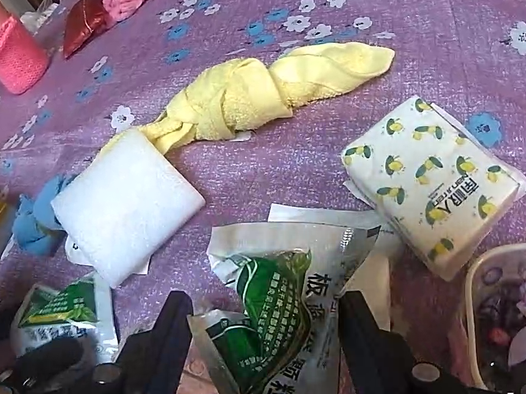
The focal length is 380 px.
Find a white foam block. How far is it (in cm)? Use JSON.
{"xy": [129, 202], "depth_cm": 21.4}
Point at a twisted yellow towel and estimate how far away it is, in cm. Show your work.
Position in the image: (237, 94)
Edges: (255, 59), (277, 118)
Apparent size = sqrt((277 - 255)**2 + (118 - 59)**2) = 63 px
True size ~ 3.9 cm
Depth = focal length * true size / apparent size = 380 * 3.9 / 63 = 23.5 cm
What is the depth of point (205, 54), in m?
0.310
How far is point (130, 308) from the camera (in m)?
0.204
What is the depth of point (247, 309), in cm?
10.9
